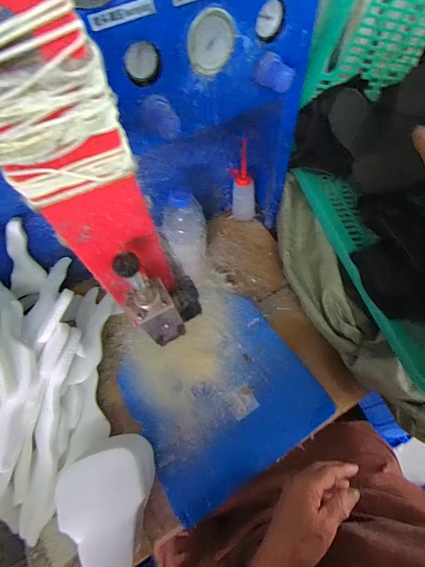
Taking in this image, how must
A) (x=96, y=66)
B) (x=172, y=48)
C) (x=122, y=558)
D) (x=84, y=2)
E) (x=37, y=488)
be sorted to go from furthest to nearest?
1. (x=37, y=488)
2. (x=122, y=558)
3. (x=172, y=48)
4. (x=84, y=2)
5. (x=96, y=66)

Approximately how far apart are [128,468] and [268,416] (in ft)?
0.759

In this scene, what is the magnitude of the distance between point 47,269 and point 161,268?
0.404 m

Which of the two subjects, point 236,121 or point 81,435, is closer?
point 81,435

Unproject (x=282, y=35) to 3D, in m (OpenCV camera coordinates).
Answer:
(0.087, -0.308, 0.362)

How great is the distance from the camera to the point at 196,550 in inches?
19.44

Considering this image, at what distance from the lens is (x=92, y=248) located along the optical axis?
207 mm

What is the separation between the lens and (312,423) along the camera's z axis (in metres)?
0.484

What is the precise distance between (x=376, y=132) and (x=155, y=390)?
0.646 m

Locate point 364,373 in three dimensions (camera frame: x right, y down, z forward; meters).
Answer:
(0.249, 0.147, 0.479)

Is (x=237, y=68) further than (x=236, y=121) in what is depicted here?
No

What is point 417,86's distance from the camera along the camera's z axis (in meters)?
0.477

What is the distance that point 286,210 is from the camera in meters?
0.582

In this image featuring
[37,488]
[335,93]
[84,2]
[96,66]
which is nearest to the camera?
[96,66]

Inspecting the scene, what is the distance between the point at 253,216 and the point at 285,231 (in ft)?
0.455

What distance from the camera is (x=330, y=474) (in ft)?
1.187

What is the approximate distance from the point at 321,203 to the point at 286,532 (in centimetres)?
49.8

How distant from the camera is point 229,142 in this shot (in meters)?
0.587

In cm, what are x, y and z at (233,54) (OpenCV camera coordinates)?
(2.5, -27.1, 34.6)

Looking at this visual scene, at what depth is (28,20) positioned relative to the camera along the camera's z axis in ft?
0.355

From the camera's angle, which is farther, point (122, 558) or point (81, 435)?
point (81, 435)

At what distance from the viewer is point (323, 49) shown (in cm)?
50.0

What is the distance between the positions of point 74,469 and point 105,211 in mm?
362
